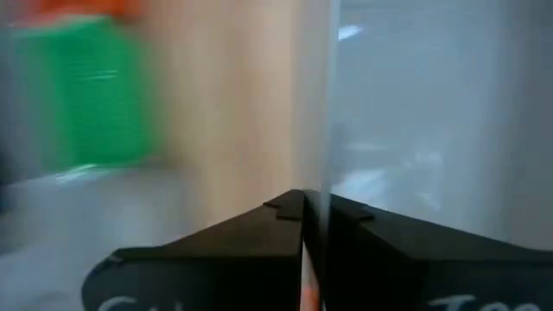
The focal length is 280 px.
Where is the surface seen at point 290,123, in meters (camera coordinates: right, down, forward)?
(0.011, -0.031, 0.259)

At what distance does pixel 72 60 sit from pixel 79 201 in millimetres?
171

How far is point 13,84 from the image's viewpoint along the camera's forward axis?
304 mm

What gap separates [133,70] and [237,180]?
17.3 centimetres

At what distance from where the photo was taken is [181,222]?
0.33 metres

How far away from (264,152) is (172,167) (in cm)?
11.9

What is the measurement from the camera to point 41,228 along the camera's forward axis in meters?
0.32

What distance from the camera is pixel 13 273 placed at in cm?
31.0

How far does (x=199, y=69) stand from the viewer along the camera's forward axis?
0.959 feet

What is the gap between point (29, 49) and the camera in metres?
0.30

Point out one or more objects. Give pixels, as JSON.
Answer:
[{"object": "thin pale wall", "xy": [315, 130]}]

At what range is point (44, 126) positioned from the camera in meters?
0.32

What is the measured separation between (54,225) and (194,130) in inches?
8.18

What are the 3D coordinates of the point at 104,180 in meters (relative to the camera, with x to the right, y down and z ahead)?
(-0.212, 0.027, 0.338)

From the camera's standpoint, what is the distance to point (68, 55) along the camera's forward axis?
0.30 metres
